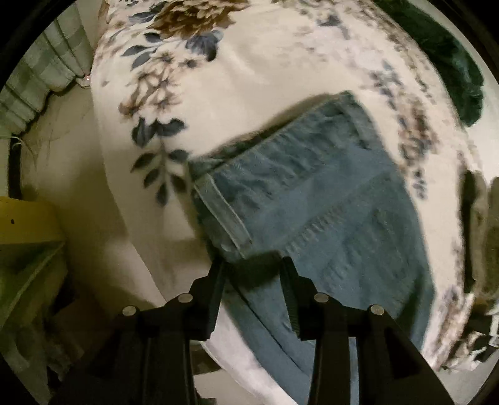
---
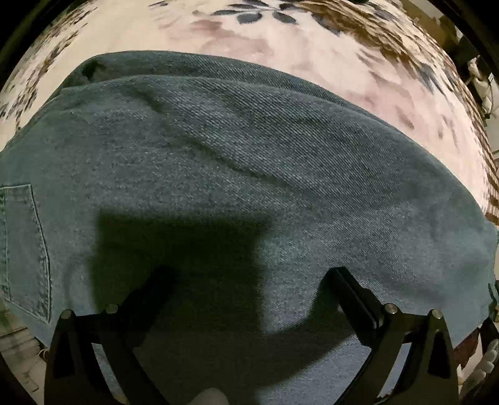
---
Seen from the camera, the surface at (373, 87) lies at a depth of twelve centimetres.
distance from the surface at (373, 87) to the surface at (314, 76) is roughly six centimetres
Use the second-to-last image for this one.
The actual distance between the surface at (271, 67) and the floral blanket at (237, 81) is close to five centimetres.
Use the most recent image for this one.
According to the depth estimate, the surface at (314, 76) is eleven centimetres from the camera.
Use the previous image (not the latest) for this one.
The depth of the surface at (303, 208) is fifteen centimetres.
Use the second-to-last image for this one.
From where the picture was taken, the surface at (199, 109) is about fifteen centimetres away.
